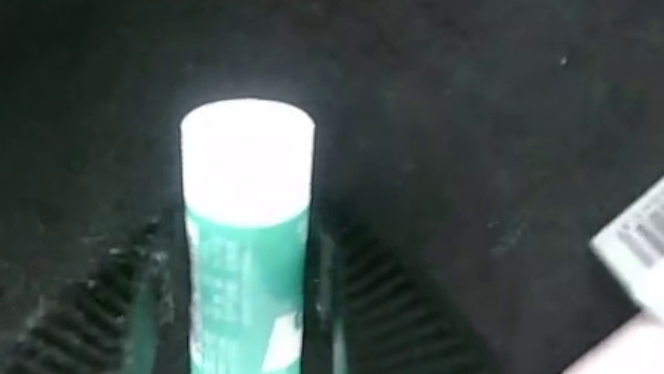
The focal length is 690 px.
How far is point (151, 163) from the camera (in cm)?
12.1
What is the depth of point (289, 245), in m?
0.11
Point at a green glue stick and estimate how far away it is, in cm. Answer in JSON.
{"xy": [246, 149], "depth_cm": 10.5}
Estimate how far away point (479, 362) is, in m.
0.09
